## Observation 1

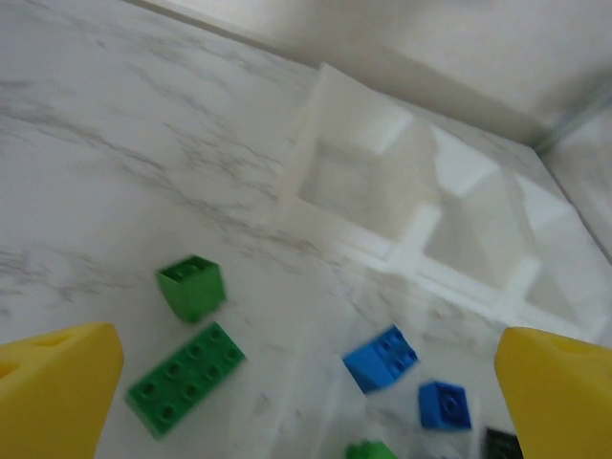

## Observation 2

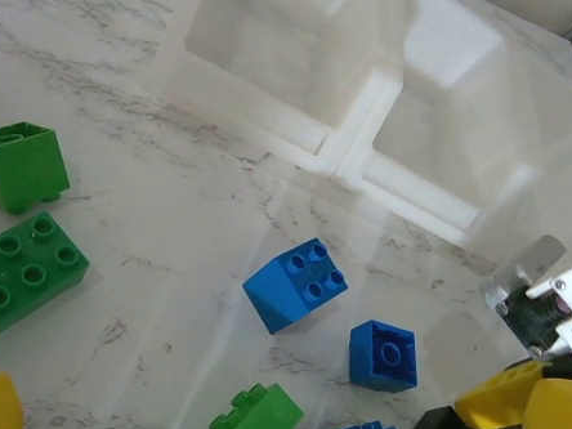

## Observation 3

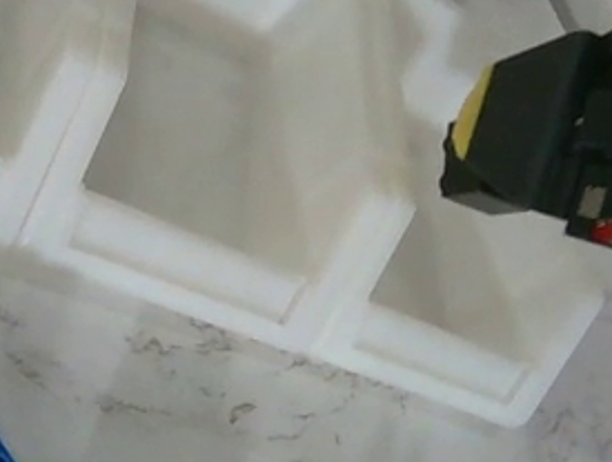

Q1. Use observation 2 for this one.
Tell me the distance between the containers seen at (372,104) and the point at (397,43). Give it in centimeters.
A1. 5.0 centimetres

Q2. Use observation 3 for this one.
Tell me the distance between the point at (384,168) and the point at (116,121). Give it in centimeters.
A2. 11.5 centimetres

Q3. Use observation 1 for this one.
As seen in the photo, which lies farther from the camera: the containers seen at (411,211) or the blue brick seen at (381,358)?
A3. the containers

